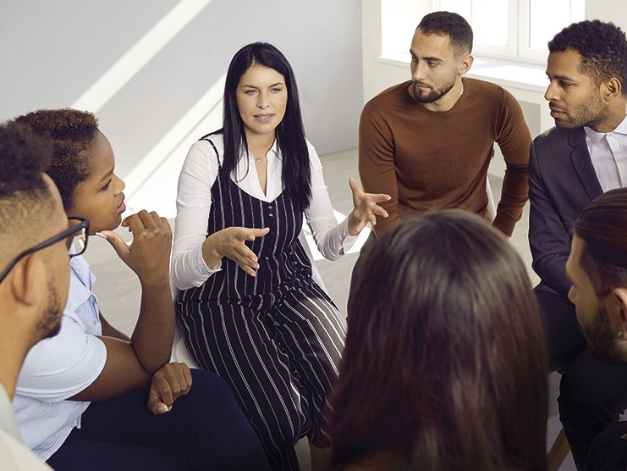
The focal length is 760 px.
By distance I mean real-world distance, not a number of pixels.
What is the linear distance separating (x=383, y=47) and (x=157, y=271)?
374 centimetres

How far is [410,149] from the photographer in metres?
2.55

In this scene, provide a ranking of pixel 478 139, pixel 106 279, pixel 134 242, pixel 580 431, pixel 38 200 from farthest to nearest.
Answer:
pixel 106 279, pixel 478 139, pixel 580 431, pixel 134 242, pixel 38 200

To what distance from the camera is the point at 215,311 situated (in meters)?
2.09

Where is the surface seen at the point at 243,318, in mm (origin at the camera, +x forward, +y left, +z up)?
(2061, 190, -225)

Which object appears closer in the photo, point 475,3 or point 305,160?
point 305,160

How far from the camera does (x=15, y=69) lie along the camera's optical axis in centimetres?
416

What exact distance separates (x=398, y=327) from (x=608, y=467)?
946 mm

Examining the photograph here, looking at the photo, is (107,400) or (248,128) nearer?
(107,400)

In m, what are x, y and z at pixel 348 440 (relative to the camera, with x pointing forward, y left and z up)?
(1.04, -0.05, -0.28)

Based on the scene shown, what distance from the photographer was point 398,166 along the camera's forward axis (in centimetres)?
261

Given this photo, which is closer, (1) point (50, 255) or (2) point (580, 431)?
(1) point (50, 255)

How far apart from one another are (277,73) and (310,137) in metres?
3.15

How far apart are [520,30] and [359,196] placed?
3044mm

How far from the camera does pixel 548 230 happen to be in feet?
7.46

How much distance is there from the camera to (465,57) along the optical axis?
2625 mm

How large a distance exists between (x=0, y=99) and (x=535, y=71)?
2995 mm

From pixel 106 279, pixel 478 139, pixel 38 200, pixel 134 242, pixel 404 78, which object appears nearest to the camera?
pixel 38 200

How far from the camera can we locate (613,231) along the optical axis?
4.72ft

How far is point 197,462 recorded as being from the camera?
172 centimetres

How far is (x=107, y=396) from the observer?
66.5 inches

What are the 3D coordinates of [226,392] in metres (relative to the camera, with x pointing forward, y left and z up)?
(1.84, 0.21, -0.38)

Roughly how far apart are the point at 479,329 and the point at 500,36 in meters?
4.28
